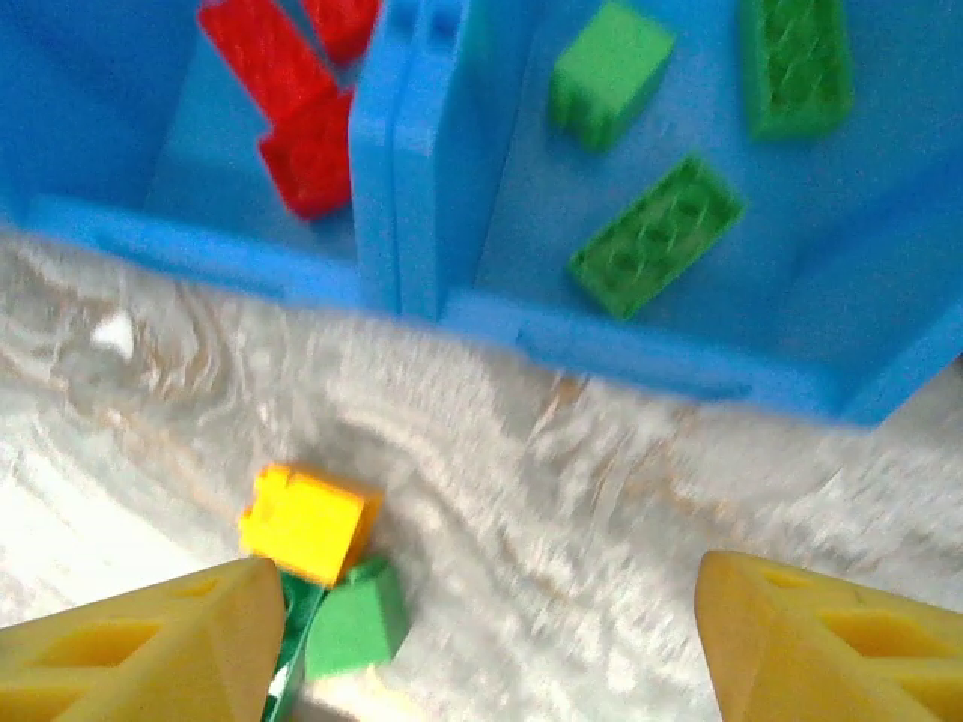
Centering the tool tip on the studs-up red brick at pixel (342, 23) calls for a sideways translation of 0.059m left.
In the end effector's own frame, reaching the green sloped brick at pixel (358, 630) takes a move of 0.045m left, 0.102m down and 0.077m forward.
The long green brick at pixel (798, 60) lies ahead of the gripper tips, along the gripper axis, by 0.188m.
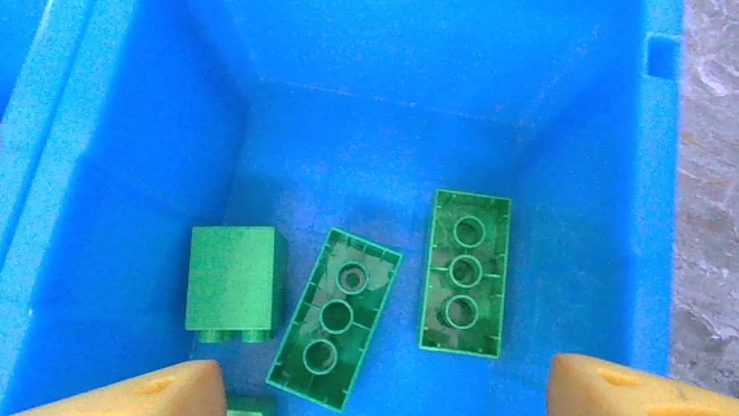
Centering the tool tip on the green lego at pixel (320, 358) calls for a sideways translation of 0.024m left.
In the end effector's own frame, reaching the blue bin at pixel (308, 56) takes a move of 0.031m left, 0.032m up and 0.146m forward.
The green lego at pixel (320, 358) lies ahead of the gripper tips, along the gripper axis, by 0.081m.
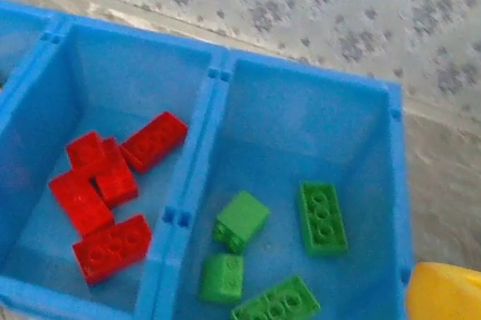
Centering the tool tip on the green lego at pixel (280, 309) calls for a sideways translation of 0.070m right.
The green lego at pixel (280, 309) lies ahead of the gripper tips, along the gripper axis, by 0.172m.
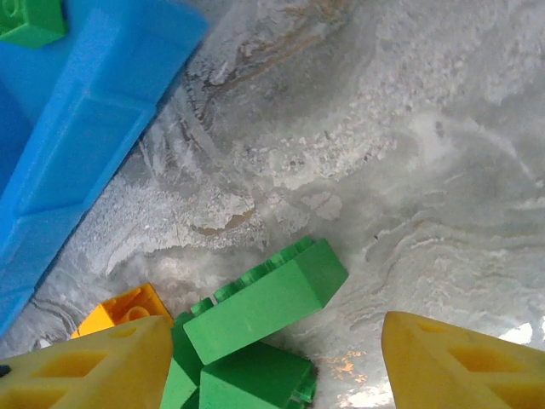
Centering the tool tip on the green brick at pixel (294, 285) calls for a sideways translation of 0.006m right.
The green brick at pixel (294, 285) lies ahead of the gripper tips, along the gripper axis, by 0.020m.
